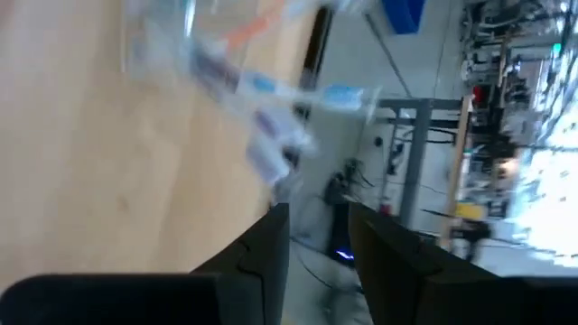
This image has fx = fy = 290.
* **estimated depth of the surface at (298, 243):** 2.06 metres
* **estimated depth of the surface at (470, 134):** 2.44 metres
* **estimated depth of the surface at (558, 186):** 2.79 metres
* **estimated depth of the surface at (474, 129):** 2.51 metres
